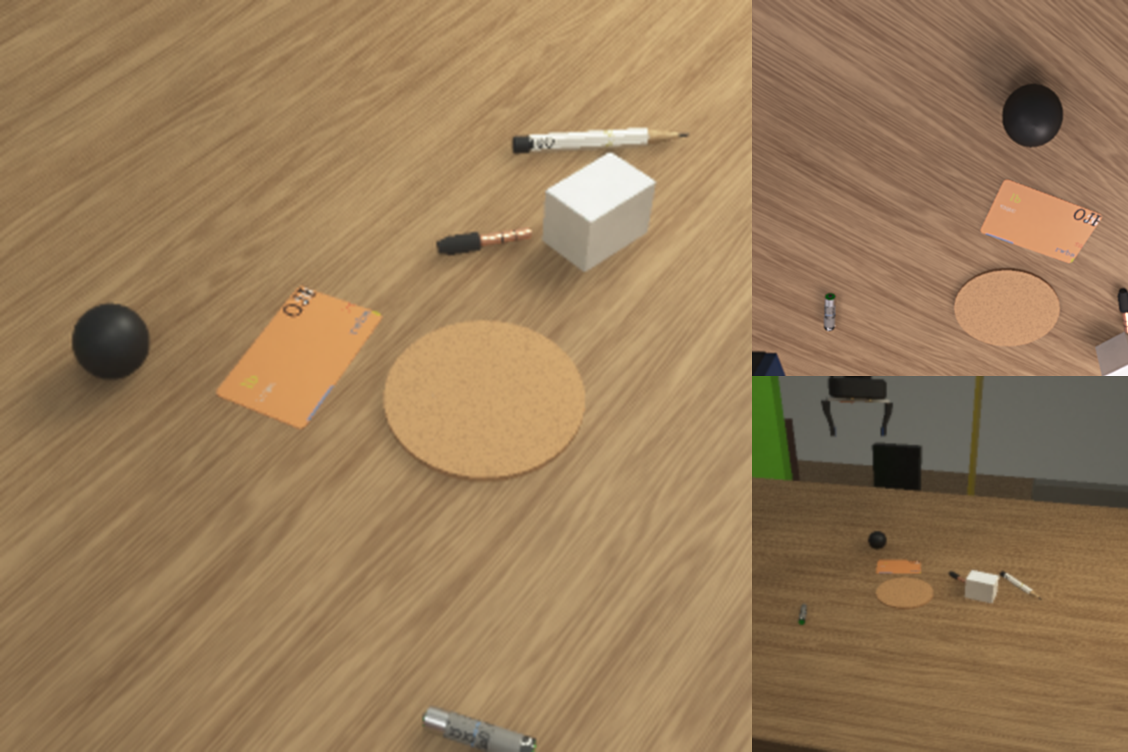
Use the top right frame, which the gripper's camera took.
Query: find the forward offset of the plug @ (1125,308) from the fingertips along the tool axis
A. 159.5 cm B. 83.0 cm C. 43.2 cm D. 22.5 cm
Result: D.
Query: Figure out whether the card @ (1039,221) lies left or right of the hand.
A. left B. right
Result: B.
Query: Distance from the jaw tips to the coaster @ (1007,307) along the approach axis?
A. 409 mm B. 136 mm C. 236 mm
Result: C.
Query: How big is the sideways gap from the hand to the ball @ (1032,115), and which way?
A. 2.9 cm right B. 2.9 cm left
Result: A.
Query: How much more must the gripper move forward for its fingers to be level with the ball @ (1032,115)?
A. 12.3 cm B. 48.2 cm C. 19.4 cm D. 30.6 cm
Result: C.
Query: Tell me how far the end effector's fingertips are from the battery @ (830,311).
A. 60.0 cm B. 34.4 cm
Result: B.
